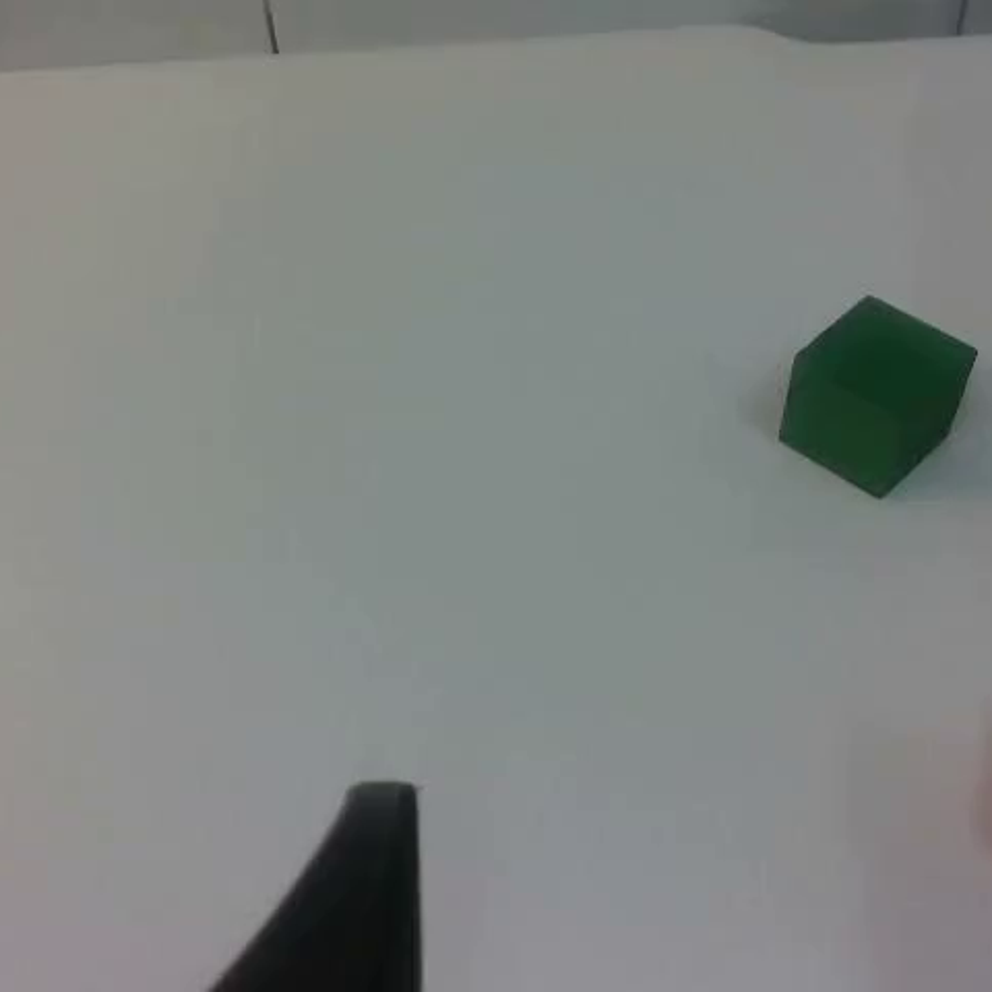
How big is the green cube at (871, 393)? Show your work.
Physical size ≈ 6.7 cm
Edges: (832, 469), (913, 316)
Apparent size = √((913 − 832)² + (469 − 316)²) = 173 px
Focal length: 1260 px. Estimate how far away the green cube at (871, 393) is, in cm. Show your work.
Distance from the camera = focal length × physical size / apparent size = 1260 × 6.7 / 173 = 48.8 cm
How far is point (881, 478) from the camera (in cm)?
50.2
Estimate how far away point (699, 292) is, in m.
0.60
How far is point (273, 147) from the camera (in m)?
0.69
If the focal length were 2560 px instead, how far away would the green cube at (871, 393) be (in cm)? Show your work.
Distance from the camera = focal length × physical size / apparent size = 2560 × 6.7 / 173 = 99.1 cm
